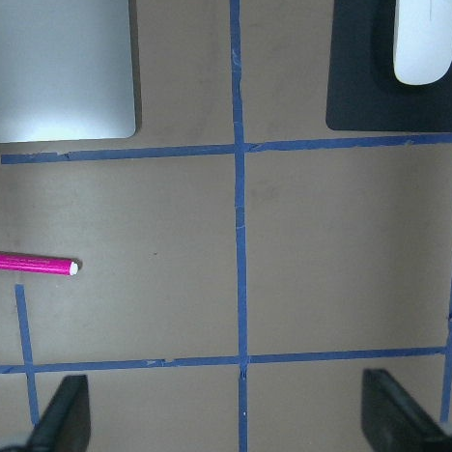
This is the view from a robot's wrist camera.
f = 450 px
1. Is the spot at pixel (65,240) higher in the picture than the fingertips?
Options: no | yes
yes
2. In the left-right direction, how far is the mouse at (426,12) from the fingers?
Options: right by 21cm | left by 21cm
right by 21cm
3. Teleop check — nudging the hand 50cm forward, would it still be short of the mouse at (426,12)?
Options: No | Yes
No
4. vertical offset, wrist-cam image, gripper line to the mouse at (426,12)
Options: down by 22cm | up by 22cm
up by 22cm
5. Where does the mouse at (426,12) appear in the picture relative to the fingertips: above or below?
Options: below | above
above
